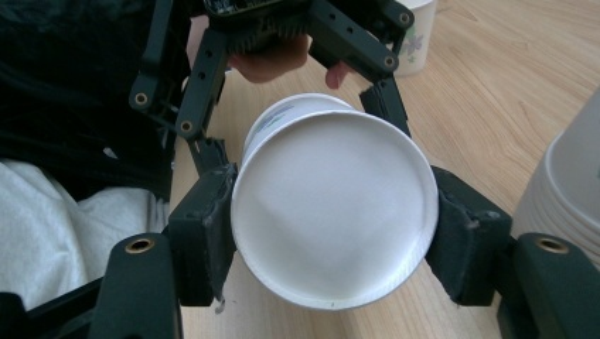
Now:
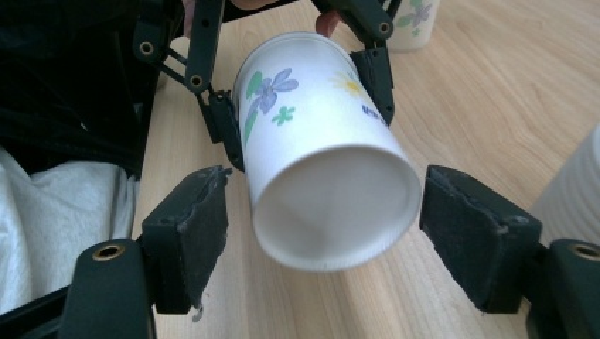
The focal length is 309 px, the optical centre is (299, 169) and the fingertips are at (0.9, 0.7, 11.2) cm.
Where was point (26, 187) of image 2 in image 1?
[76, 212]
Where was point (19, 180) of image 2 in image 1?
[70, 206]
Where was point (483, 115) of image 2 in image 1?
[475, 132]
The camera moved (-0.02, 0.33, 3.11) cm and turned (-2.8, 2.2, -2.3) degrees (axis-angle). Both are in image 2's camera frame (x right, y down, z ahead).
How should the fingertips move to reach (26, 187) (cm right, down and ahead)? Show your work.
Same point in image 1: (76, 212)
Lens distortion: small
With the camera's turn undone = (76, 212) rotated by (2.8, -2.2, 2.3) degrees = (57, 188)
Shift in x = 57 − 26 = 31 px
Pixels from centre = 57 − 299 = -242 px
Depth = (focal length × move right − pixels from centre × move ahead) / shift = (309 × (-0.02) − (-242) × 3.11) / 31 = (-6.18 − (-752.62)) / 31 = 746.44 / 31 = 24.1 cm
Right of the camera ≈ -21.6 cm
Down from the camera ≈ 1.4 cm
From the fingertips = (right, down, depth) − fingertips = (-21.6, 1.4, 24.1) − (0.9, 0.7, 11.2) = (-22.5, 0.7, 12.9) cm
Between the fingers? no
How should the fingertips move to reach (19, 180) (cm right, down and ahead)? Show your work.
Same point in image 1: (70, 206)
Lens distortion: small
With the camera's turn undone = (70, 206) rotated by (2.8, -2.2, 2.3) degrees = (51, 182)
Shift in x = 51 − 19 = 32 px
Pixels from centre = 51 − 299 = -248 px
Depth = (focal length × move right − pixels from centre × move ahead) / shift = (309 × (-0.02) − (-248) × 3.11) / 32 = (-6.18 − (-771.28)) / 32 = 765.1 / 32 = 23.9 cm
Right of the camera ≈ -21.9 cm
Down from the camera ≈ 0.9 cm
From the fingertips = (right, down, depth) − fingertips = (-21.9, 0.9, 23.9) − (0.9, 0.7, 11.2) = (-22.8, 0.2, 12.7) cm
Between the fingers? no
